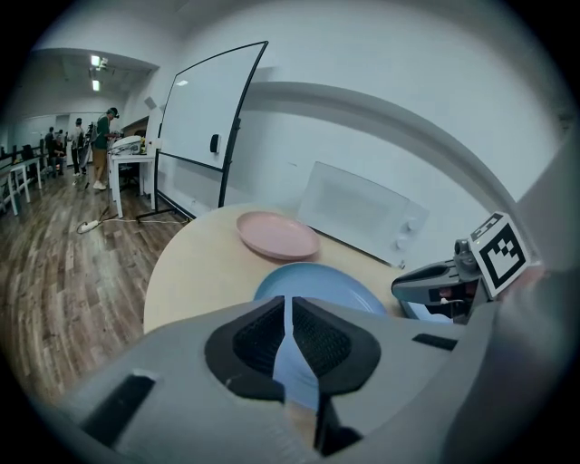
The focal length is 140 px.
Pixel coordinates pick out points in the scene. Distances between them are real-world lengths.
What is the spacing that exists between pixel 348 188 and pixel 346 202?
0.051 m

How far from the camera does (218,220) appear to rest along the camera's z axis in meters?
0.383

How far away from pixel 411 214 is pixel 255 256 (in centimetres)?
51.3

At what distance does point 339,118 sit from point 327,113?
83mm

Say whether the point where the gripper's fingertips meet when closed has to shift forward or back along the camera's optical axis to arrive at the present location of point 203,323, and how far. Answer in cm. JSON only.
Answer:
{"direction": "back", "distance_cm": 4.9}

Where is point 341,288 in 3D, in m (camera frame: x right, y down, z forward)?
(0.108, 0.124, 0.263)

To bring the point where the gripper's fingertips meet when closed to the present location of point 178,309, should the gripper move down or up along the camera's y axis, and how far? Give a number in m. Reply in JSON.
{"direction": "down", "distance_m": 0.057}

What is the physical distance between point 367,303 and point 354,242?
0.898ft

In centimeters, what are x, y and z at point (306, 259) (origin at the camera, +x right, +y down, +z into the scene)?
(4.6, 8.0, 35.4)

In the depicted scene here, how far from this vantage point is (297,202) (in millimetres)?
942

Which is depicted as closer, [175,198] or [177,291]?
[177,291]

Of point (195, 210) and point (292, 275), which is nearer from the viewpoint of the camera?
point (292, 275)

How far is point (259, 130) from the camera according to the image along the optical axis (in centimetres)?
89.4

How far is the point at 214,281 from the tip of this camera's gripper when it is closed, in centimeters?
16.9

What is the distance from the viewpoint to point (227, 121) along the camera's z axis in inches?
25.00

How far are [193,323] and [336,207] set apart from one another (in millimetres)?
486

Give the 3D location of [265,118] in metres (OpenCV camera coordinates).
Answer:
(-0.183, -0.835, 0.853)

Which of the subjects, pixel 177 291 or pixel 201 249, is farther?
pixel 201 249

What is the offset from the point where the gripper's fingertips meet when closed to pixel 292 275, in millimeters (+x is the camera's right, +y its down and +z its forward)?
(-3, 35, 143)

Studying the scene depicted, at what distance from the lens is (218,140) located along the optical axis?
0.678 meters

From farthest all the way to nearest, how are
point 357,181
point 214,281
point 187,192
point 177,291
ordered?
point 187,192 > point 357,181 > point 214,281 > point 177,291

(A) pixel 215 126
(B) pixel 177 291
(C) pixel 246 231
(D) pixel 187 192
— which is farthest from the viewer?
(D) pixel 187 192

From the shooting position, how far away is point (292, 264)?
25.7 cm

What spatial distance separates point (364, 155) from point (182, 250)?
95.5 centimetres

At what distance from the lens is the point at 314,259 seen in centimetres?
36.6

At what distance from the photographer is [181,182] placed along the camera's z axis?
140.8 cm

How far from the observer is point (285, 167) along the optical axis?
0.908 metres
